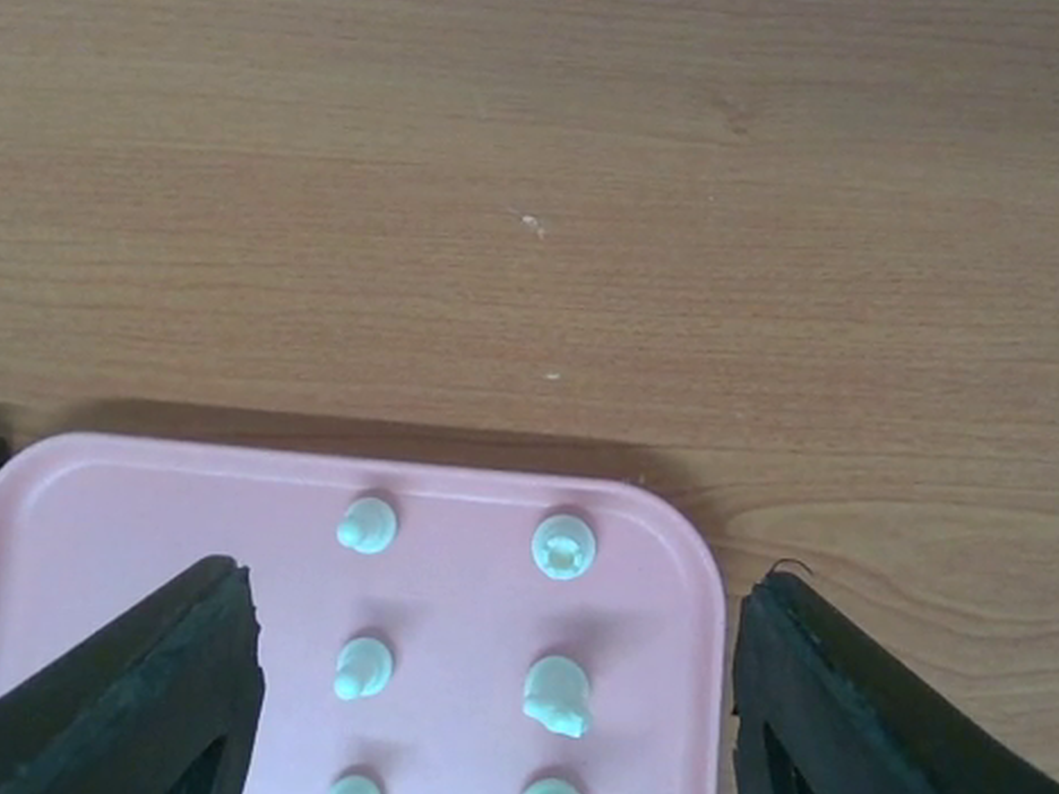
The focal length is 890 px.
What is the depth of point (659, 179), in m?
0.269
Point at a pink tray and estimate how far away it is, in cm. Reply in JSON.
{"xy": [89, 519], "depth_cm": 26.9}
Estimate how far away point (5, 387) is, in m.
0.282
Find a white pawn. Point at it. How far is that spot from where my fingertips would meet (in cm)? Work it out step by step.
Where the fingertips would meet: at (504, 618), depth ≈ 9.5 cm
White pawn: at (365, 661), depth ≈ 25.0 cm
Forward = object depth − fingertip depth = 25.0 − 9.5 = 15.5 cm
Right of the fingertips ≈ -3.8 cm
Down from the fingertips ≈ 6.7 cm
Total distance = √(forward² + right² + down²) = √(15.5² + (-3.8)² + 6.7²) = 17.3 cm
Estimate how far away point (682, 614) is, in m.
0.248
